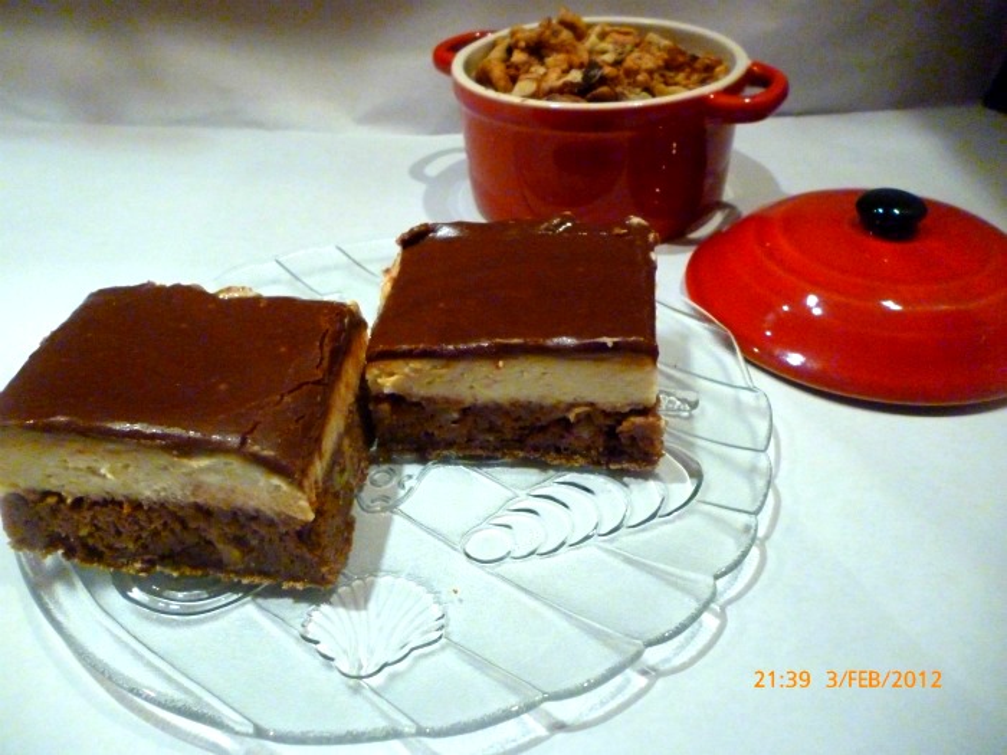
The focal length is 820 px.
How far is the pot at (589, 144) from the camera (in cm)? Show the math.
Edge pixels: (431, 56), (786, 100)
Actual span ≈ 13.1 cm
Span in pixels = √((786 − 431)² + (100 − 56)²) = 358 px
Depth = focal length × actual span / span in pixels = 820 × 13.1 / 358 = 30.0 cm
